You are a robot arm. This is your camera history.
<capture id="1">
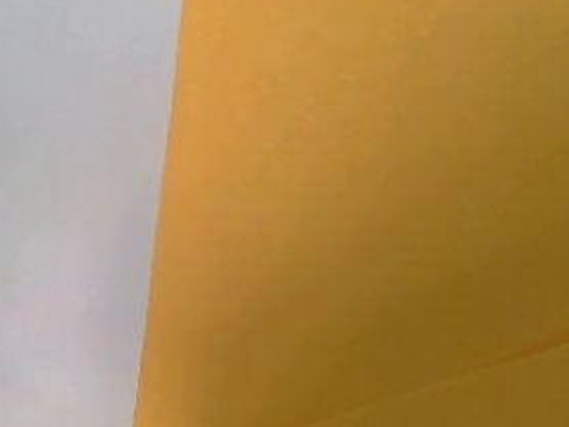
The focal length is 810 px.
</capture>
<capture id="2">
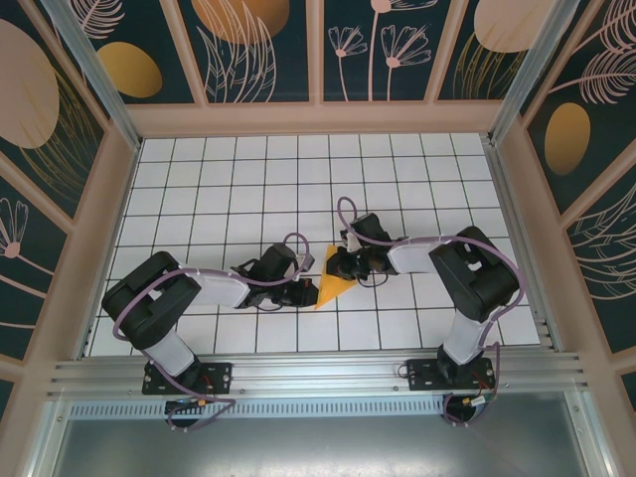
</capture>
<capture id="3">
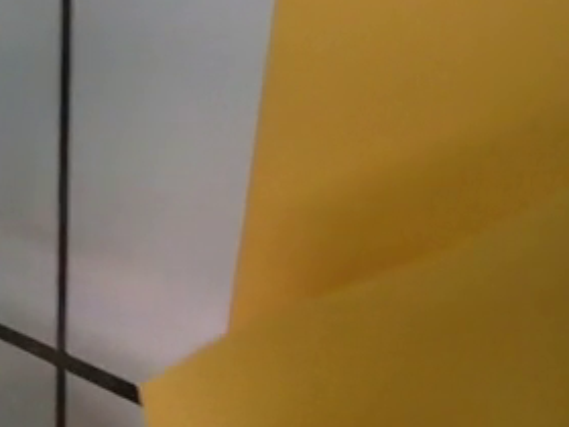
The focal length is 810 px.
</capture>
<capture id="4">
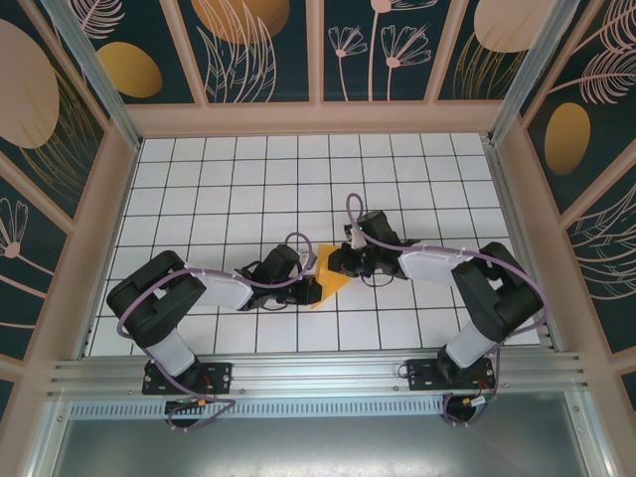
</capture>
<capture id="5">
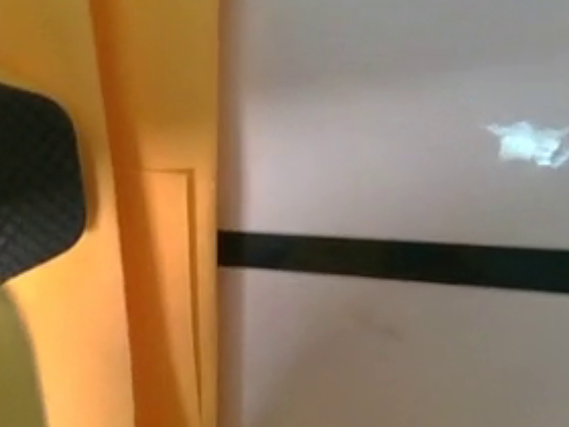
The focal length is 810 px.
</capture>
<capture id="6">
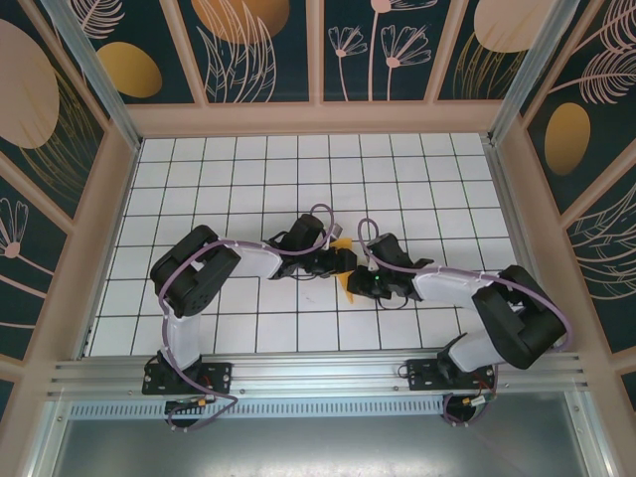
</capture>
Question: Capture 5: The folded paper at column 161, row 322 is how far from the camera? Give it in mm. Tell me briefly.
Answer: Roughly 87 mm.

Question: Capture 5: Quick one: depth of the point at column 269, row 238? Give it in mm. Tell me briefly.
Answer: Somewhere near 85 mm.

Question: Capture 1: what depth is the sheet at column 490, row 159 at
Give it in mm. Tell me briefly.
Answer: Roughly 62 mm from the viewpoint.

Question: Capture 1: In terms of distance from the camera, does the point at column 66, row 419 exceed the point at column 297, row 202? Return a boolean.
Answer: true

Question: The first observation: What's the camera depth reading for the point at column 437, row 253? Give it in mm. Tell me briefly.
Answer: Maybe 65 mm.

